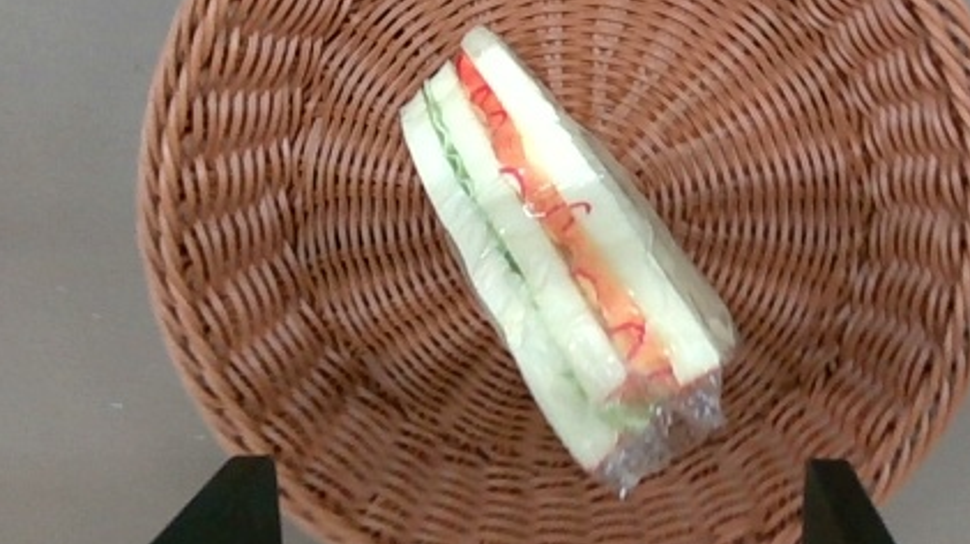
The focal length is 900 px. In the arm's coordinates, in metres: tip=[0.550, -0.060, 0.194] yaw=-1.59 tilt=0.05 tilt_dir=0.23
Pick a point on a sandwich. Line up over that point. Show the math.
Sandwich: pixel (561, 243)
Spot straight below the gripper: (570, 349)
Offset right in the image ~ -0.003 m
Offset up in the image ~ 0.024 m
Image right, in the arm's axes = (cos(yaw), sin(yaw)) = (cos(-1.59), sin(-1.59)) = (-0.019, -1.000)
Image up, in the arm's axes = (-sin(yaw), cos(yaw)) = (1.000, -0.019)
Move = offset right * image right + offset up * image up = -0.003 * (-0.019, -1.000) + 0.024 * (1.000, -0.019) = (0.024, 0.003) m
New position = tip + move = (0.550, -0.060) + (0.024, 0.003) = (0.574, -0.057) m
Distance to move = sqrt(0.024**2 + 0.003**2) = 0.024 m
Lined up already (within 0.02 m)? 0.024 >= 0.02, so no
